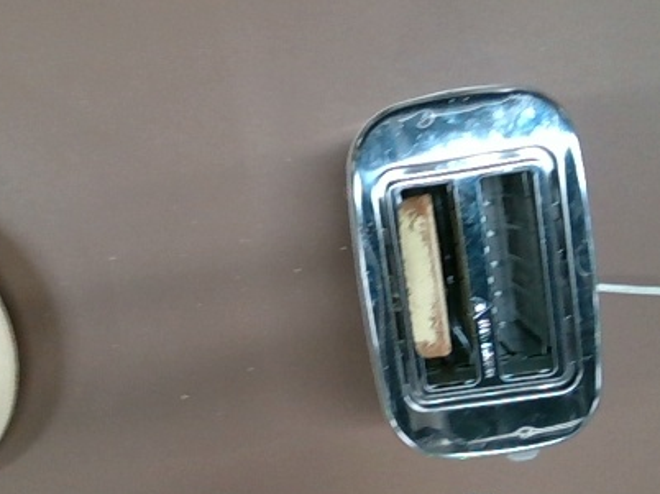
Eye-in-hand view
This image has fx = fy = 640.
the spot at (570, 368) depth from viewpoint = 430 mm
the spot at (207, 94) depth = 596 mm
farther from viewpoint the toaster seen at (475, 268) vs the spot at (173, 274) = the spot at (173, 274)
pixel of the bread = (421, 299)
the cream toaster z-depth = not in frame
